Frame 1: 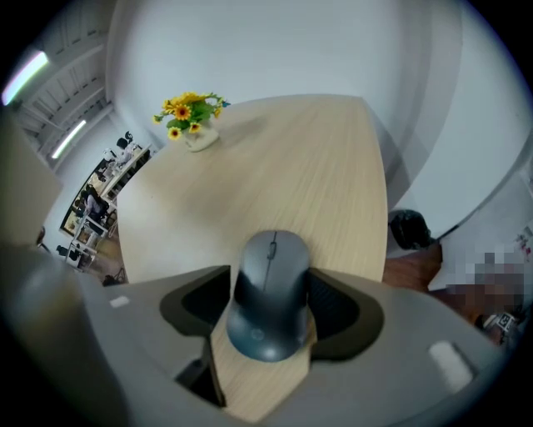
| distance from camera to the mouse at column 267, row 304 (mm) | 72 |
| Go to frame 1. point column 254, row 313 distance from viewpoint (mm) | 71 |
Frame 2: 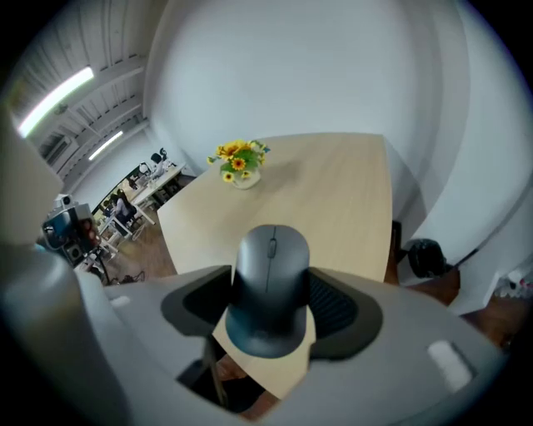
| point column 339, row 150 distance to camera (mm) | 474 |
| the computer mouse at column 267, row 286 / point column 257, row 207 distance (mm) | 303 |
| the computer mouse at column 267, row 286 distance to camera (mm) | 74 |
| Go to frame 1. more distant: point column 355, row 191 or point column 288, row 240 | point column 355, row 191 |
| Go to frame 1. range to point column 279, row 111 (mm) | 391 |
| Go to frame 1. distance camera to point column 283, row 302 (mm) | 73 |
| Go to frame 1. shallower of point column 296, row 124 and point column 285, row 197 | point column 285, row 197 |
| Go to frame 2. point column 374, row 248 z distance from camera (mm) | 182 |
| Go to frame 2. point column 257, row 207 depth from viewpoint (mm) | 370 |
